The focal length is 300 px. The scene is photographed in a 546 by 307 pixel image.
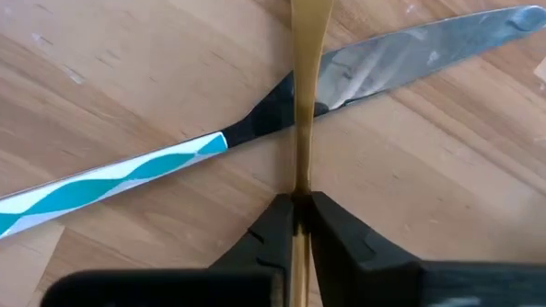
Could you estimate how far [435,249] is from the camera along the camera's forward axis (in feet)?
0.38

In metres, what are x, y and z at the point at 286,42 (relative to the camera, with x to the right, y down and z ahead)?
(0.004, -0.033, 0.090)

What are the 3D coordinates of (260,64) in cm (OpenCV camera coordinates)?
(-0.4, -2.7, 9.1)

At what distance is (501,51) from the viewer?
9.5 centimetres

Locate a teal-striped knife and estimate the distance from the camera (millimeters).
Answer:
[248,135], 96 millimeters

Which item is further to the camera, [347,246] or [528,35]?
[528,35]

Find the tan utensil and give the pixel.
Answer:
(307, 76)

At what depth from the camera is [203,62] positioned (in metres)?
0.09

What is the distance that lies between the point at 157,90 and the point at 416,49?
0.08m

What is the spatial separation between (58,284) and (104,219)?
0.248ft

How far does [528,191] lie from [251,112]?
10.7 cm

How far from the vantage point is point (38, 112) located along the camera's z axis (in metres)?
0.09

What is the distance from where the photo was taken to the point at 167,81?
0.09 metres

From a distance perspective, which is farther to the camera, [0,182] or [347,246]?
[0,182]

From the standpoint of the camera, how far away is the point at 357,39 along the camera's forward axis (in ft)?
0.30

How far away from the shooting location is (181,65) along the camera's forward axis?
9.0 centimetres

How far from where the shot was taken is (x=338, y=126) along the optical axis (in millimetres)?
99

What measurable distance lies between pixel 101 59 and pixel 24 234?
0.223 feet
